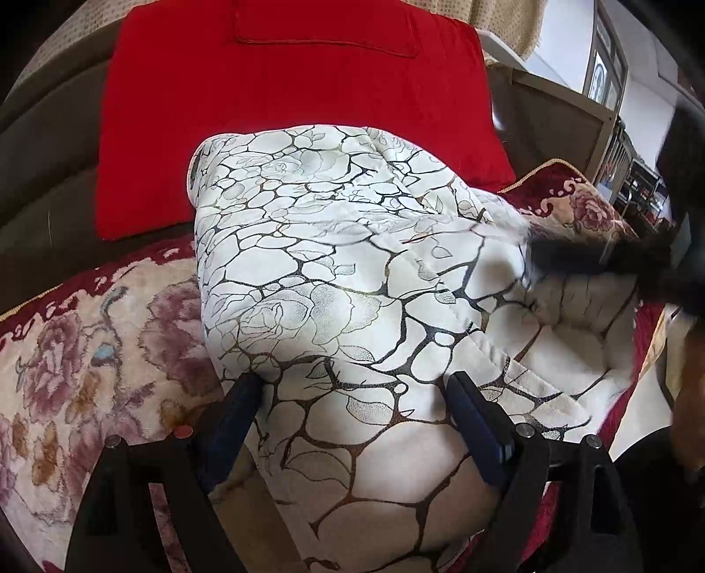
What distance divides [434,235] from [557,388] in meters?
0.116

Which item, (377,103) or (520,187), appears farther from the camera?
(520,187)

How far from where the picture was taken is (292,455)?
0.094 m

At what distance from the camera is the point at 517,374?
10.8cm

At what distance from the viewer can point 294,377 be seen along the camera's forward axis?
0.361 ft

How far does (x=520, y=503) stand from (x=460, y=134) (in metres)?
0.637

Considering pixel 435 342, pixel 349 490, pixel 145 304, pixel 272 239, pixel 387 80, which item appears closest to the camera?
pixel 349 490

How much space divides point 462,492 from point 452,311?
0.084 m

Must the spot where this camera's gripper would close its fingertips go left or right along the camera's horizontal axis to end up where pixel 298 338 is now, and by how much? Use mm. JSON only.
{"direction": "left", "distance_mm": 24}

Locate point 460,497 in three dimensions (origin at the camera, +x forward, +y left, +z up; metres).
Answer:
(0.073, -0.039, -0.069)

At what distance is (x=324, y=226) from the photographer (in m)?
0.172

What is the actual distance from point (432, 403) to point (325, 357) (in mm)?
49

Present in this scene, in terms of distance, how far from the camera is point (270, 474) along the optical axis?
97 mm

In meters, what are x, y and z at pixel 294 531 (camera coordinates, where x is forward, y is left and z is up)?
(0.080, 0.023, -0.093)

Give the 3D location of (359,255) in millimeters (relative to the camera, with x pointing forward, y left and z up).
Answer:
(152, -5, 27)

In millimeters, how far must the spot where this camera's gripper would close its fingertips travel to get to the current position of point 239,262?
95

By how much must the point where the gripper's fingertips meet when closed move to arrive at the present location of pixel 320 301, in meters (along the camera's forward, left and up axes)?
(0.002, 0.015, 0.036)

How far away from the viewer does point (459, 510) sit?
0.069 m

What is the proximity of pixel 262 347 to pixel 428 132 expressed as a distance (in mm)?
518

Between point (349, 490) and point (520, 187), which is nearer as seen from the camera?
point (349, 490)

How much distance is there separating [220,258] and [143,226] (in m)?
0.244

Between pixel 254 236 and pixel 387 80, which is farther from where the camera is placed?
pixel 387 80

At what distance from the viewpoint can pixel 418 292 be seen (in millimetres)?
134

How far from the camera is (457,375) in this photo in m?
0.103

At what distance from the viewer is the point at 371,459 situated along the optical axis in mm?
88

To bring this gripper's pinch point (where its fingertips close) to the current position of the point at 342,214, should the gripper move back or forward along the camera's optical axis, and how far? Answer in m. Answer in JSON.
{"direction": "forward", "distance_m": 0.050}

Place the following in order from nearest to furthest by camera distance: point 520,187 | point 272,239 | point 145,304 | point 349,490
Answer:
point 349,490 < point 272,239 < point 145,304 < point 520,187
